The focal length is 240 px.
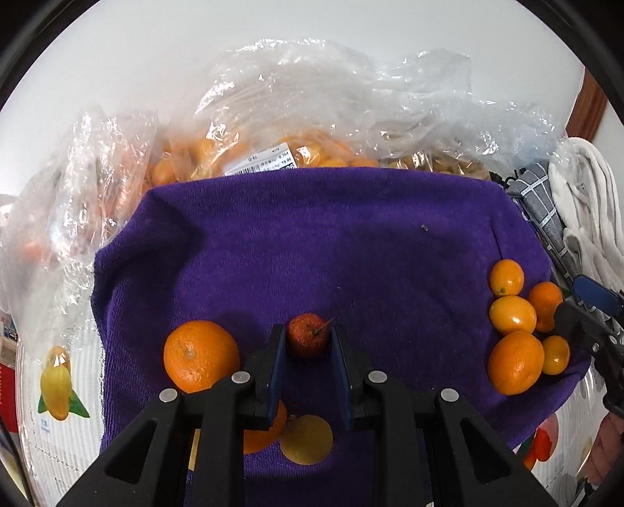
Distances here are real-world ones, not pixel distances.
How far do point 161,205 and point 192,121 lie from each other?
7.4 cm

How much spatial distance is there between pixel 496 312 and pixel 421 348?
2.60 inches

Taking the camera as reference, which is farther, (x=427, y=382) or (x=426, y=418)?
(x=427, y=382)

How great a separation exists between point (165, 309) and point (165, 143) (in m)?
0.139

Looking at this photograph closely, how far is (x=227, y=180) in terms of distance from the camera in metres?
0.153

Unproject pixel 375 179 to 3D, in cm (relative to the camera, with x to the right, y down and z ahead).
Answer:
(5.1, -6.9, 16.8)

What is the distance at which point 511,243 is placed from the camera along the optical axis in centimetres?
16.5

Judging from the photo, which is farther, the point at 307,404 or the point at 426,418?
the point at 307,404

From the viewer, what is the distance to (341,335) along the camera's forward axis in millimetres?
105

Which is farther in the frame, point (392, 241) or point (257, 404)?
point (392, 241)

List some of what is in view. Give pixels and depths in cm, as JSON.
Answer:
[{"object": "yellow fruit", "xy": [308, 439], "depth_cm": 8.7}, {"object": "small red fruit", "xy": [308, 339], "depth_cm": 11.4}, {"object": "purple towel", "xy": [351, 242], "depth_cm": 16.8}]

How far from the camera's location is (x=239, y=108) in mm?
150

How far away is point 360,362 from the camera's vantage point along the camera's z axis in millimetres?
87

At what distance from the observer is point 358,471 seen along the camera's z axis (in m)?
0.091

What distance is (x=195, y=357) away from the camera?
0.314 feet

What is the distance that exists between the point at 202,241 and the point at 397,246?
0.143 meters

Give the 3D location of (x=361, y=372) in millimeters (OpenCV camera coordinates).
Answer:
(19, 37, 81)

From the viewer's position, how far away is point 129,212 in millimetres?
139
